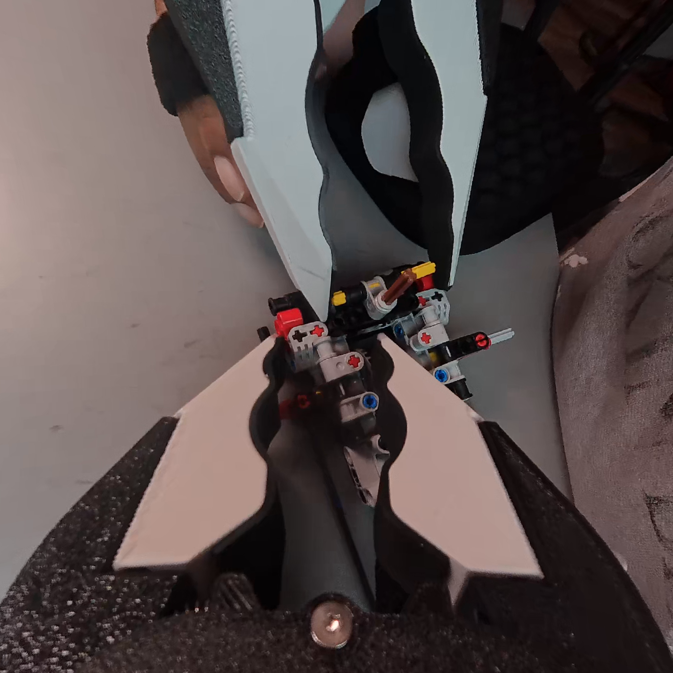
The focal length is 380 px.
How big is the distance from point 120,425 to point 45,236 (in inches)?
3.16

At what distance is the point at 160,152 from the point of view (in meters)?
0.18

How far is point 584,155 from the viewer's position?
25.3cm

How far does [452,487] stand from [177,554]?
5.3 centimetres

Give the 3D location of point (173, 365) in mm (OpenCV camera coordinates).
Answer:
(-64, 12, 148)

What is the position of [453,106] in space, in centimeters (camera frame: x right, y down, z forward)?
(3.8, -7.3, 13.4)

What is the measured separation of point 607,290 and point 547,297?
1.56 inches

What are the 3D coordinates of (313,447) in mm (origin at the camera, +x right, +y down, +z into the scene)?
(-10, 47, 153)

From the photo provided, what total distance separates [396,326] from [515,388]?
0.280ft

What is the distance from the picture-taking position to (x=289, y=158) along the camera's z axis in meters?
0.12

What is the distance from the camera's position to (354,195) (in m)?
0.21

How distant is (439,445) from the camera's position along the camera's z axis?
0.279 ft

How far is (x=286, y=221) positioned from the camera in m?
0.12

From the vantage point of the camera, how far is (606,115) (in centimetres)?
173.1

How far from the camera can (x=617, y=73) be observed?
588mm

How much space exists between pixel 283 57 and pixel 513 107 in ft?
0.62

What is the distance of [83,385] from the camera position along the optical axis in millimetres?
135
